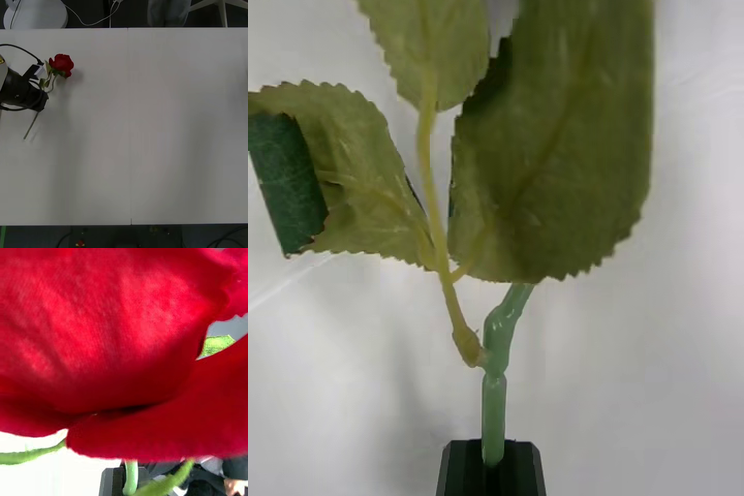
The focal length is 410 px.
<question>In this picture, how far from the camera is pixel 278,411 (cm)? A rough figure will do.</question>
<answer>12 cm</answer>
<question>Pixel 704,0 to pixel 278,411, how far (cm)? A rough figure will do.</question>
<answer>18 cm</answer>
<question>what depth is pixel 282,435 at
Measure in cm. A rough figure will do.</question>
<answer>13 cm</answer>
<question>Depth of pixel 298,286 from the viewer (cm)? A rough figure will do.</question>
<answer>12 cm</answer>
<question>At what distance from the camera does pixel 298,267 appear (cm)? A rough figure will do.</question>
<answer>12 cm</answer>
